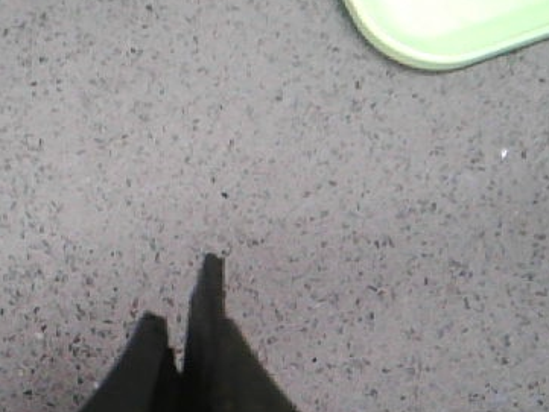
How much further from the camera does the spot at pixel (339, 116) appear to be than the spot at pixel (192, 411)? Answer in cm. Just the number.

19.1

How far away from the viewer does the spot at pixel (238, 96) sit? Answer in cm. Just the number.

29.4

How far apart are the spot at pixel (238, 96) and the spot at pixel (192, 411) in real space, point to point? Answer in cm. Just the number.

20.1

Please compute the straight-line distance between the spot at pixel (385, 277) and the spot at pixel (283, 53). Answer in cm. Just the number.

9.9

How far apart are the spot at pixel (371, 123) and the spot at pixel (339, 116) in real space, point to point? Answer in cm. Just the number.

1.3

